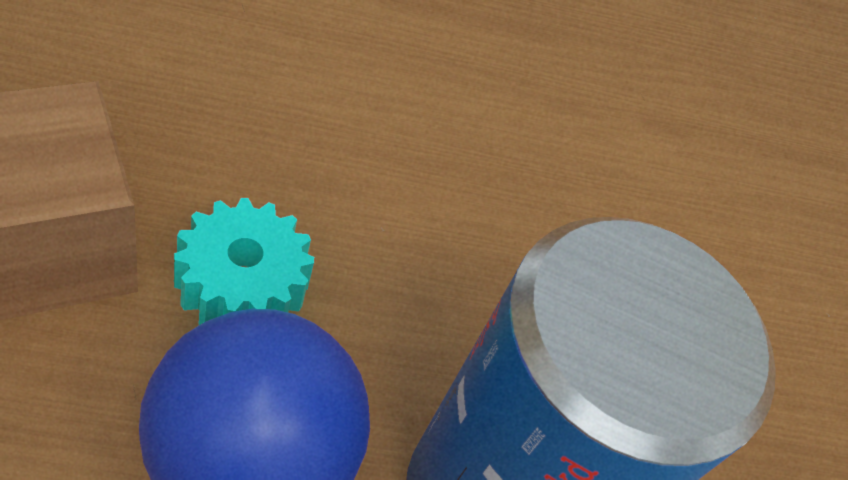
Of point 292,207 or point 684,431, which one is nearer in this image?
point 684,431

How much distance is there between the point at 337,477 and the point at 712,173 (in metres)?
0.257

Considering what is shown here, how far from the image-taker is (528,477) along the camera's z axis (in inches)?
8.52

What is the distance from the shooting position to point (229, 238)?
31.8 centimetres

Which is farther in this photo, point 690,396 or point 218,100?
point 218,100

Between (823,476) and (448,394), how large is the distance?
0.562ft

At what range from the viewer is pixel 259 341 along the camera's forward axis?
24.4 cm

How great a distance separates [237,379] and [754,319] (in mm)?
131

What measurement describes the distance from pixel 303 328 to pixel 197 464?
0.047m

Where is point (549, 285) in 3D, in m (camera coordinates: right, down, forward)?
(0.029, 0.010, 0.207)

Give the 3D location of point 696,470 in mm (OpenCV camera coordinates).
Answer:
(60, 51, 198)

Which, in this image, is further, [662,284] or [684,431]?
[662,284]

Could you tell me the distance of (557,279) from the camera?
0.208 metres

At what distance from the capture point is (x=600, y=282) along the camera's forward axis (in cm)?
21.1

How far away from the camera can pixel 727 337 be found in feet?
0.689

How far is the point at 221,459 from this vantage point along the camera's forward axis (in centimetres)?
23.2

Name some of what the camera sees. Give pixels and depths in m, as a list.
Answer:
- ball (255, 403): 0.234 m
- can (606, 366): 0.197 m

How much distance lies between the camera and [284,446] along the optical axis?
23.4cm
